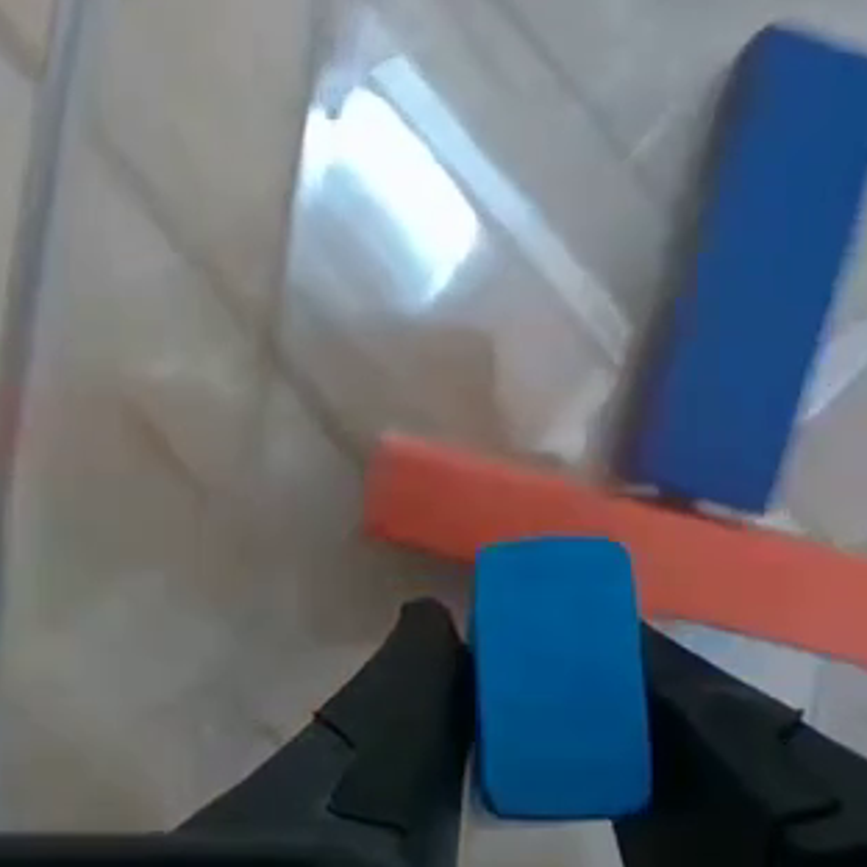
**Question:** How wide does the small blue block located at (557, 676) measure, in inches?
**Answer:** The width of the small blue block located at (557, 676) is 0.6 in.

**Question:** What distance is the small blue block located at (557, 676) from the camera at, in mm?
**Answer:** From where the picture was taken, the small blue block located at (557, 676) is about 81 mm away.

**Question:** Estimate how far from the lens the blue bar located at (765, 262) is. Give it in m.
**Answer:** Measured from the camera, the blue bar located at (765, 262) is 0.143 m away.

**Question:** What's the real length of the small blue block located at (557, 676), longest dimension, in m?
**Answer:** The maximum extent of the small blue block located at (557, 676) is roughly 0.025 m.

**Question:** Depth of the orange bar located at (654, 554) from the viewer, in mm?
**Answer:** Along the camera's viewing axis, the orange bar located at (654, 554) is 133 mm out.

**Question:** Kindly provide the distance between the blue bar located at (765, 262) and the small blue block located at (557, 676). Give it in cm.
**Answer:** As the crow flies, the blue bar located at (765, 262) to the small blue block located at (557, 676) is 9.2 cm.

